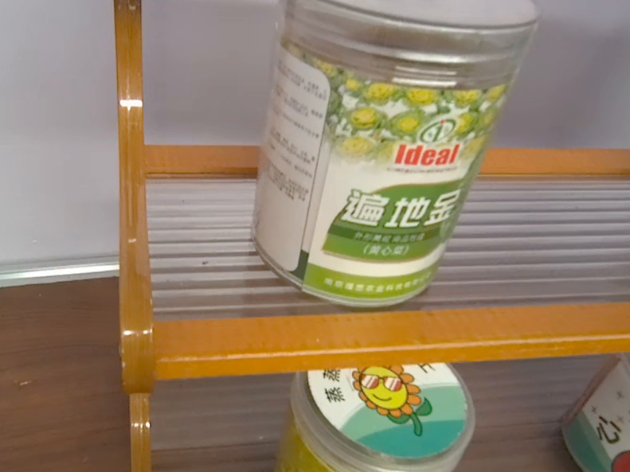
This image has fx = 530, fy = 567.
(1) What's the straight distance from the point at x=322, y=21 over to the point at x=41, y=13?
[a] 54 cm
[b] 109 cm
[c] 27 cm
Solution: [c]
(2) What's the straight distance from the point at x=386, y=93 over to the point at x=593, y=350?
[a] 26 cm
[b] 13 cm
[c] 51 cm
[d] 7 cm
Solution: [b]
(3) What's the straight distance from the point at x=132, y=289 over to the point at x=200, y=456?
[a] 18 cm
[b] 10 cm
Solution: [a]
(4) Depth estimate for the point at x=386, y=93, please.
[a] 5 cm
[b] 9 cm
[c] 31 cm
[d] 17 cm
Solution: [d]
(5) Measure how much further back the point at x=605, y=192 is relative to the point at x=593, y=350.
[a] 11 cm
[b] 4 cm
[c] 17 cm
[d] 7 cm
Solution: [a]
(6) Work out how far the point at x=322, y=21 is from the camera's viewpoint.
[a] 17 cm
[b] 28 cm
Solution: [a]
